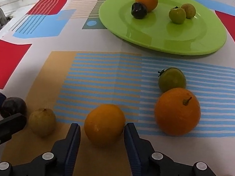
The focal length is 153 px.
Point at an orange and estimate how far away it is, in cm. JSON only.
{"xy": [105, 124], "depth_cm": 11.1}
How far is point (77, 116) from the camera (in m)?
0.146
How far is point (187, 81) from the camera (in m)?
0.154
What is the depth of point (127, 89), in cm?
15.8
